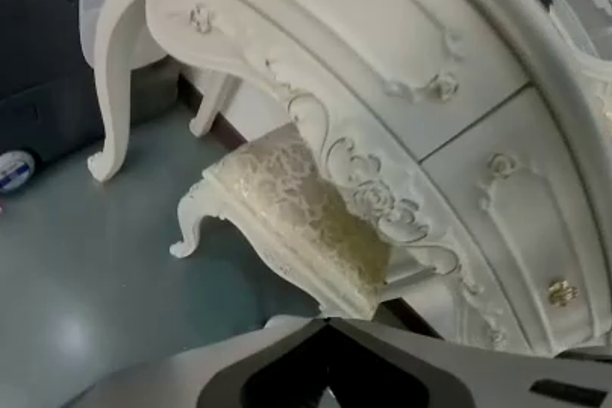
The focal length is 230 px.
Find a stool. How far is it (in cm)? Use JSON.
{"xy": [297, 219], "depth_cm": 34.4}
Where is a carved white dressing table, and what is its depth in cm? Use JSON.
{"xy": [373, 25], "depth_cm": 14.8}
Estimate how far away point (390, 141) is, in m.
0.200
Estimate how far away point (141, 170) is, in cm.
60.3
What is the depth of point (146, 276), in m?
0.516
